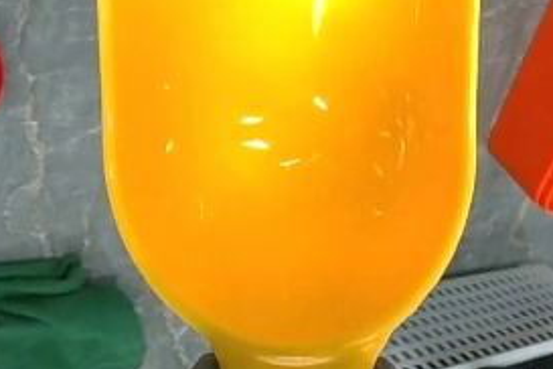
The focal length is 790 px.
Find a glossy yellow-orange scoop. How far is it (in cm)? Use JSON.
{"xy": [282, 29], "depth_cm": 13.3}
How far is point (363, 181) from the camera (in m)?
0.126
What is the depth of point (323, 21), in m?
0.133
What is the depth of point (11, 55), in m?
0.303
